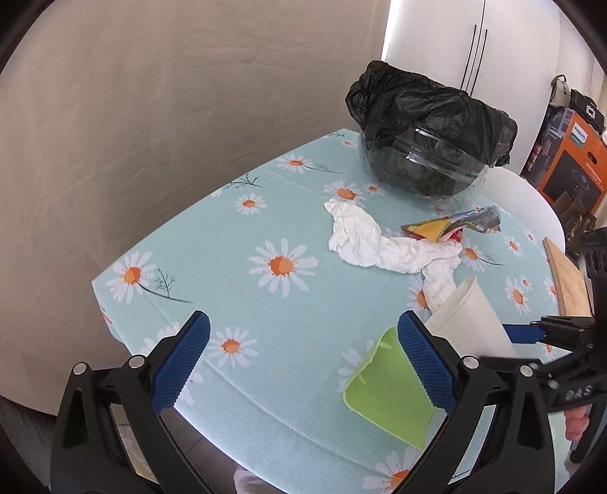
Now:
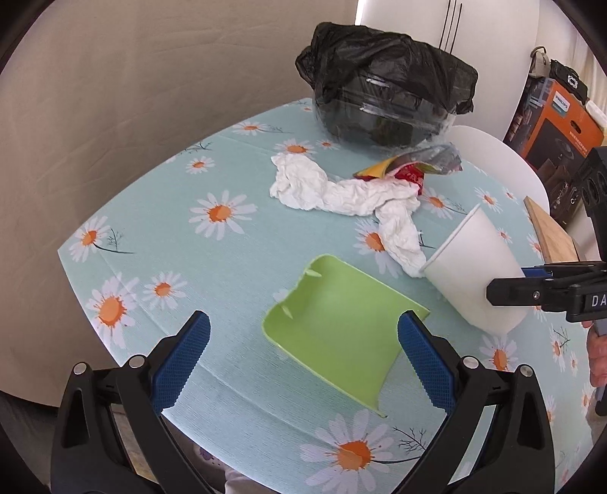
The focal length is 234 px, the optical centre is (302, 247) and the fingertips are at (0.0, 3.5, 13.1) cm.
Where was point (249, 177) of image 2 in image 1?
[305, 224]
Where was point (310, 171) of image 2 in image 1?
[367, 225]
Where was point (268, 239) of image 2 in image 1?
[332, 298]
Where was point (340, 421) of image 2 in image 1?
[394, 456]
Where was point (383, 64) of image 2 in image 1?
[440, 119]
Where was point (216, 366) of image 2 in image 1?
[293, 420]
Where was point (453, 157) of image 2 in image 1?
[494, 217]
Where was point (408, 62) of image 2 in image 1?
[463, 120]
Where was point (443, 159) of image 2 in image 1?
[484, 218]
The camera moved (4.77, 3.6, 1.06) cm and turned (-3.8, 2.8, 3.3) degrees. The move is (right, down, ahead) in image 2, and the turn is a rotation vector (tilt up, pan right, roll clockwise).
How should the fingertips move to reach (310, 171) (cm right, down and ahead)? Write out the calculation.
Match in image 1: (367, 225)
Lens distortion: small
Corrected for the turn = (367, 225) rotated by (3.8, -2.8, -3.3) degrees = (354, 206)
Parallax in x = 354 - 310 = 44 px
Pixels from centre = 354 - 302 = 52 px
Depth = (focal length × move right - pixels from centre × move ahead) / parallax = (234 × 4.77 - 52 × 1.06) / 44 = (1116.18 - 55.12) / 44 = 1061.06 / 44 = 24.1 cm
Right of the camera ≈ 0.8 cm
Down from the camera ≈ -8.1 cm
Offset = (right, down, depth) - fingertips = (0.8, -8.1, 24.1) - (0.0, 3.5, 13.1) = (0.8, -11.6, 11.0) cm
Between the fingers? no
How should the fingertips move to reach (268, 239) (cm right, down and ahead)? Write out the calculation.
Match in image 1: (332, 298)
Lens distortion: small
Corrected for the turn = (332, 298) rotated by (3.8, -2.8, -3.3) degrees = (323, 280)
Parallax in x = 323 - 268 = 55 px
Pixels from centre = 323 - 302 = 21 px
Depth = (focal length × move right - pixels from centre × move ahead) / parallax = (234 × 4.77 - 21 × 1.06) / 55 = (1116.18 - 22.26) / 55 = 1093.92 / 55 = 19.9 cm
Right of the camera = (x - centre x) × depth / focal length = (268 - 302) × 19.9 / 234 = -2.9 cm
Down from the camera = (y - centre y) × depth / focal length = (239 - 247) × 19.9 / 234 = -0.7 cm
Offset = (right, down, depth) - fingertips = (-2.9, -0.7, 19.9) - (0.0, 3.5, 13.1) = (-2.9, -4.2, 6.8) cm
Between the fingers? no
